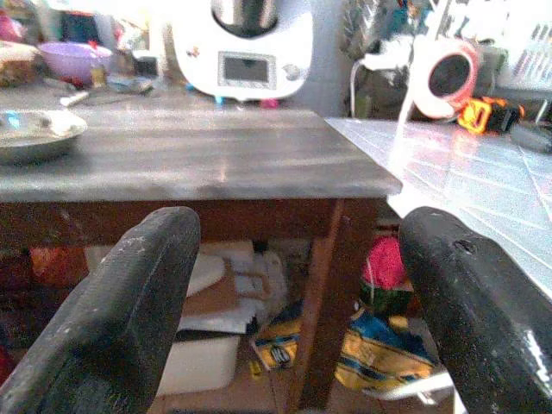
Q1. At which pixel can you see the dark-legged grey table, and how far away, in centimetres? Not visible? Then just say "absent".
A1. (198, 159), 43cm

